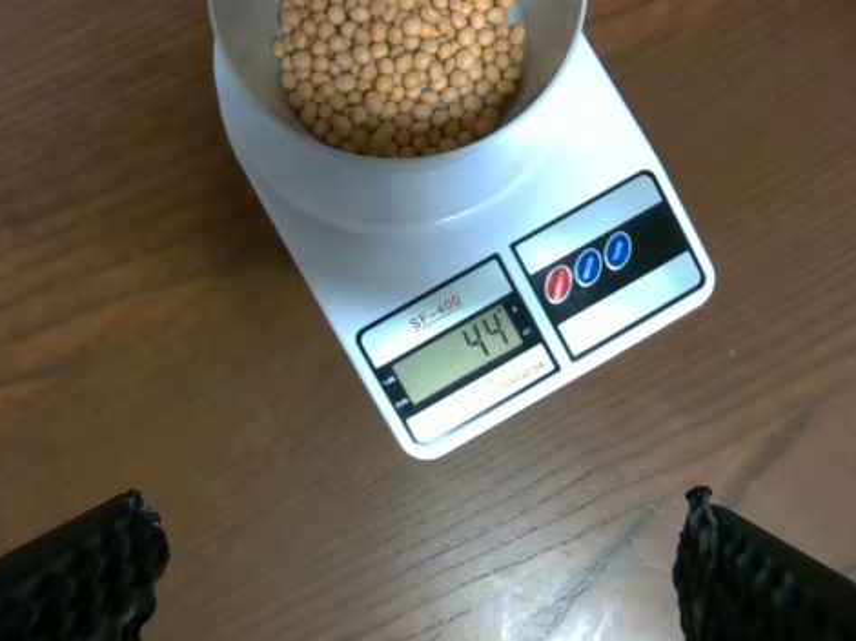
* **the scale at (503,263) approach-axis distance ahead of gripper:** 160 millimeters
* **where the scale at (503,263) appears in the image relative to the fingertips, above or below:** Above
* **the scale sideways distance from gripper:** Right by 32 millimeters
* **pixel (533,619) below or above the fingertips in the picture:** Below
